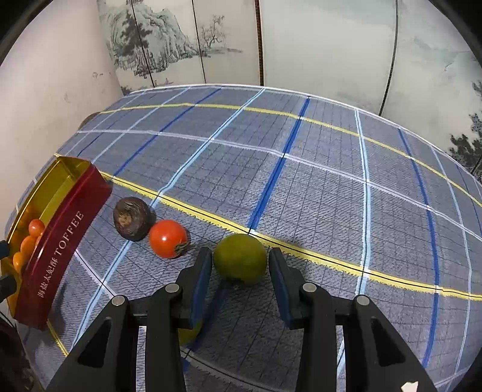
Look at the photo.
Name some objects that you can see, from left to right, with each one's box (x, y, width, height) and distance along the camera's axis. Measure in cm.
1. dark brown round fruit: [113, 197, 41, 44]; 14.4 cm
2. red tomato: [149, 220, 39, 38]; 12.8 cm

